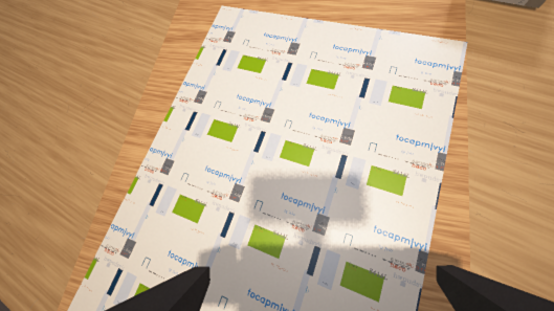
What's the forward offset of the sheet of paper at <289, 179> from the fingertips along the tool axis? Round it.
7 cm
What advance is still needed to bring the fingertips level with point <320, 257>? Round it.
5 cm
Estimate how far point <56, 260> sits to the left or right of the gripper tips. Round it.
left by 19 cm
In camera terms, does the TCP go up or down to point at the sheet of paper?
up
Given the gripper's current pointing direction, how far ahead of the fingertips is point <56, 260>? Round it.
7 cm
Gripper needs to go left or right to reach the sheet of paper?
left
